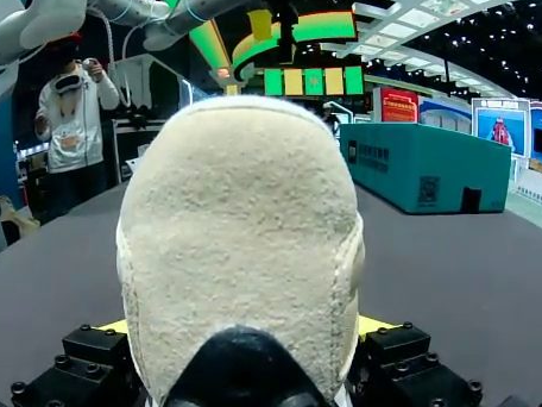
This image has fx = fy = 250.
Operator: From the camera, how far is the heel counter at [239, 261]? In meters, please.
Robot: 0.050 meters
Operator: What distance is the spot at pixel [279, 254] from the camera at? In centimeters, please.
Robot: 5.1 centimeters
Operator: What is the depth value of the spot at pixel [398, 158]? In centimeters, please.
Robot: 37.4 centimeters
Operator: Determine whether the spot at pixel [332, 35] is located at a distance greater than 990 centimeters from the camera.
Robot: no
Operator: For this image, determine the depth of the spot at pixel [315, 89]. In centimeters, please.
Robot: 536.7 centimeters
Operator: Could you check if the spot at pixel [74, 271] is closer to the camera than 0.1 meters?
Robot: no
